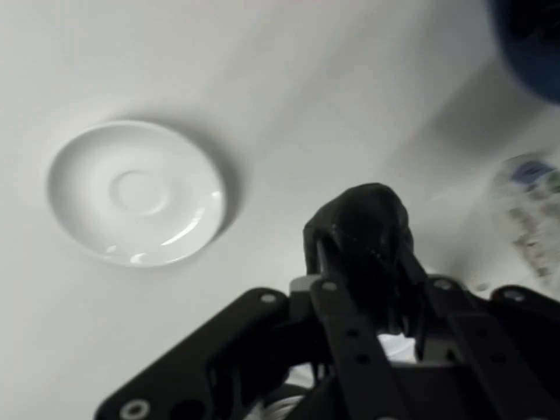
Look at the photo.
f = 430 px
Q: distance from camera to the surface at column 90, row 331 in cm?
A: Around 40.3 centimeters.
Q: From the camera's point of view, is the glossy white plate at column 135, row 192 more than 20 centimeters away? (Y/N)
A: Y.
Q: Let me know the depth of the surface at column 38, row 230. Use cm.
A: Around 33.1 centimeters.
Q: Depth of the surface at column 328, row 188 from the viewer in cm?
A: Around 35.0 centimeters.
